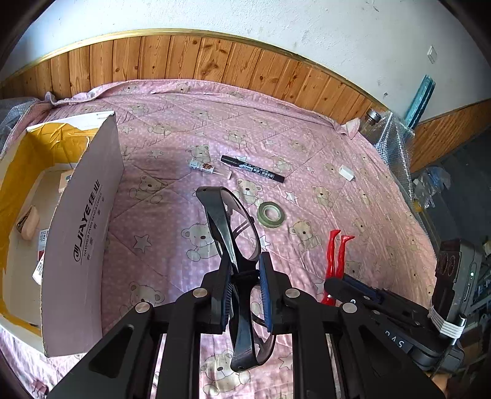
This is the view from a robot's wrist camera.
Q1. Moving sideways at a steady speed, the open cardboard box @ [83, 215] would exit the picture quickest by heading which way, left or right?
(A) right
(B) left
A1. B

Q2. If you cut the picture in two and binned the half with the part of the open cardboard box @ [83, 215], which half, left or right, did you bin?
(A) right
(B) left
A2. B

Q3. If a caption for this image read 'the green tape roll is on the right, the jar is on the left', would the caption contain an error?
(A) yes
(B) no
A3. A

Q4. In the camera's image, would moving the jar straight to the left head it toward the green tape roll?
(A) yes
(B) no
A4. A

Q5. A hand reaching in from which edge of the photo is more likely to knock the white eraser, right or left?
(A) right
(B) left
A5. A

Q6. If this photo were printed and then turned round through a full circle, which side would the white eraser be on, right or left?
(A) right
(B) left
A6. A

